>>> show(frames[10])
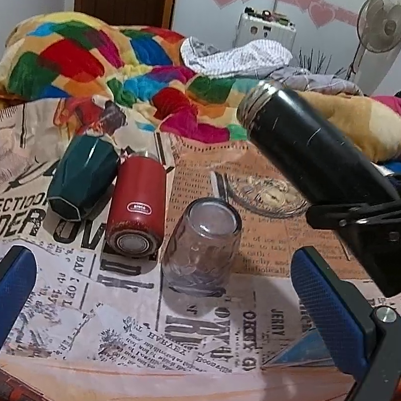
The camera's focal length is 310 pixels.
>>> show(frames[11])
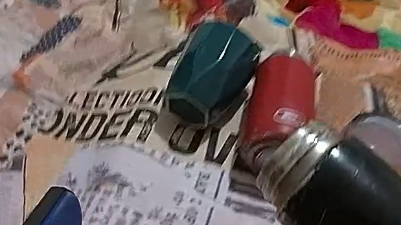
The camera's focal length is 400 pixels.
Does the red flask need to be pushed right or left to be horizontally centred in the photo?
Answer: Left
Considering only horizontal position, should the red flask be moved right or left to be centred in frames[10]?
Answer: Right
